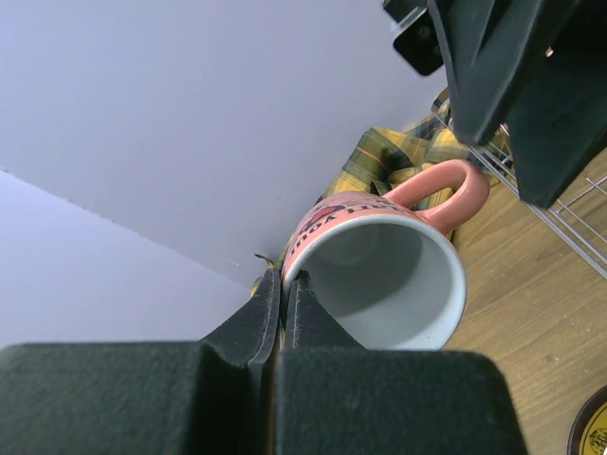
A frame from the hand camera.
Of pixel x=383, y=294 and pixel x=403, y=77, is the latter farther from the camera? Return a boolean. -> true
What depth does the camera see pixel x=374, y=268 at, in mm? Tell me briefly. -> Pixel x=374, y=268 sits about 181 millimeters away.
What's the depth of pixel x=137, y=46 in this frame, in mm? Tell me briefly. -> The camera is 515 millimeters from pixel x=137, y=46.
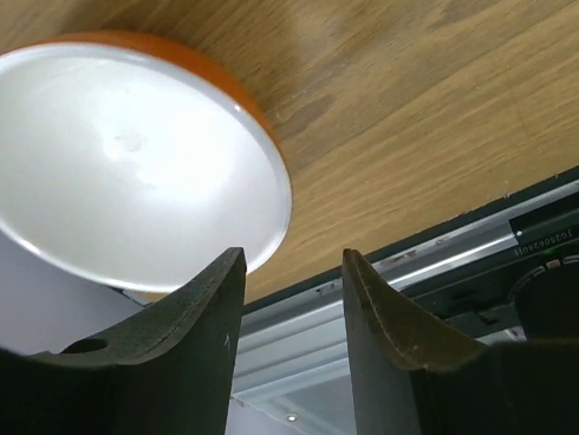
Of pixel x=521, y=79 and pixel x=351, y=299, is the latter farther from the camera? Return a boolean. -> false
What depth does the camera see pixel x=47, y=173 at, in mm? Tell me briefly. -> Pixel x=47, y=173 sits about 190 millimeters away.
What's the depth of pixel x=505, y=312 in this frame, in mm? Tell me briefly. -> The camera is 301 millimeters from pixel x=505, y=312.
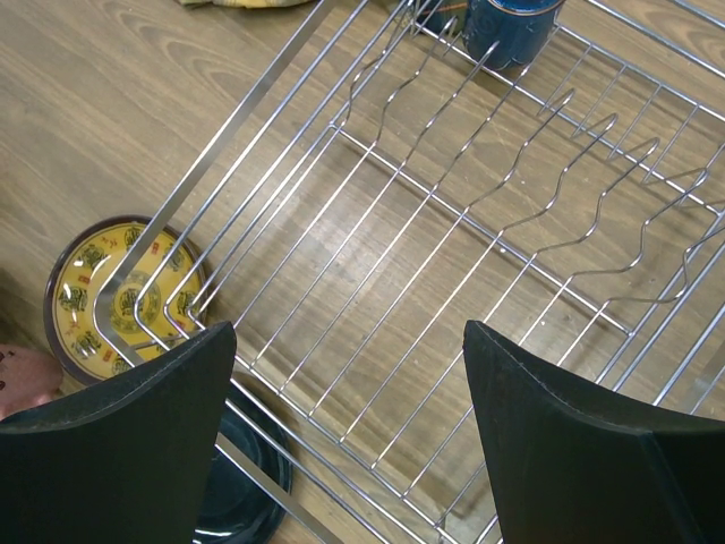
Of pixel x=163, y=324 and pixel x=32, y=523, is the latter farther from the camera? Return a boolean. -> false
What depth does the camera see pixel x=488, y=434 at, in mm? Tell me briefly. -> Pixel x=488, y=434 sits about 120 millimeters away.
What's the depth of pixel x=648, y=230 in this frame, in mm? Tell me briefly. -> The camera is 344 millimeters from pixel x=648, y=230.
